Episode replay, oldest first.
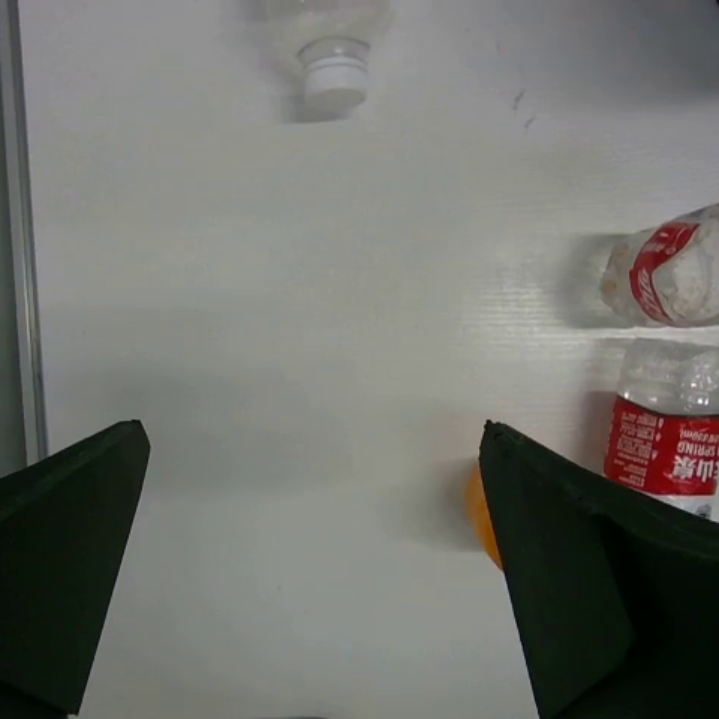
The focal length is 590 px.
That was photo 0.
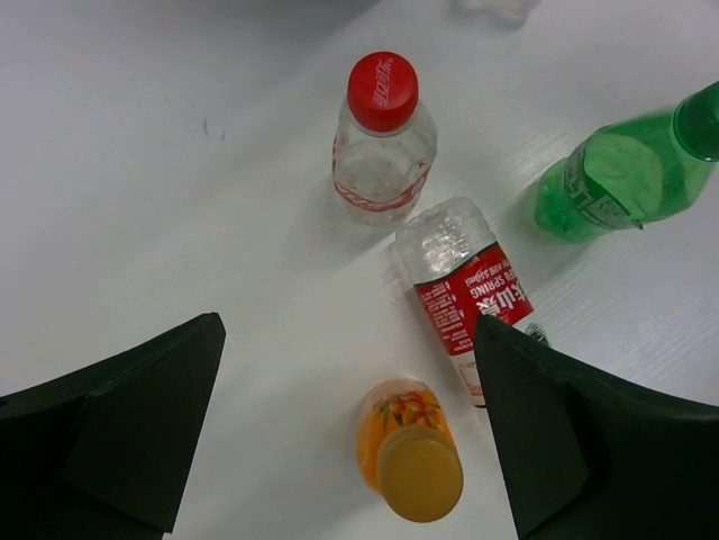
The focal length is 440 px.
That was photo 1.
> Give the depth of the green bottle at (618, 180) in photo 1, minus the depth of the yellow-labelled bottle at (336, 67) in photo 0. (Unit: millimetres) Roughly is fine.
-127
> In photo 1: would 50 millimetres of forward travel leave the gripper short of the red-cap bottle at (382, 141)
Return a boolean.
true
